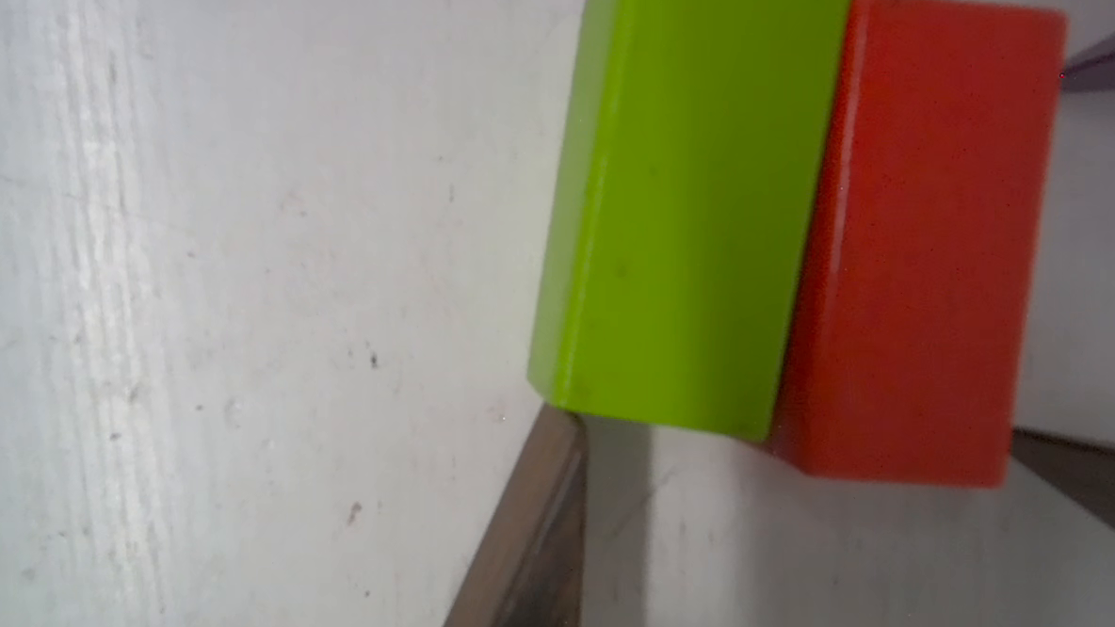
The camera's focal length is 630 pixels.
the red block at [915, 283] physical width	0.031 m
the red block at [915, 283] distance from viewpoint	0.087 m
